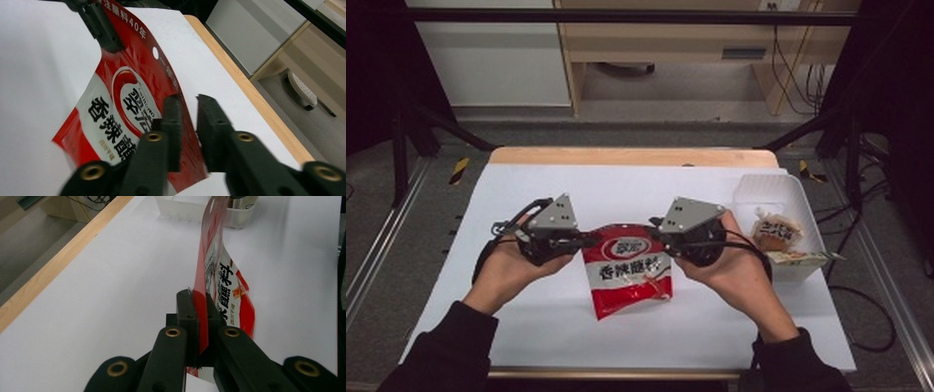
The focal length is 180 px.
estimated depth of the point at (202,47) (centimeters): 51.1
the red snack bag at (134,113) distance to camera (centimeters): 16.5
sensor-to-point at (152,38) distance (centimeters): 11.2
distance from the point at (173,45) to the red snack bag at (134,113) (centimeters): 34.4
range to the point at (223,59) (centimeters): 54.5
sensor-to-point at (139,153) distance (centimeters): 6.1
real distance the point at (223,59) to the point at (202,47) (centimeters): 8.7
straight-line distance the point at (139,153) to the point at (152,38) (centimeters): 7.7
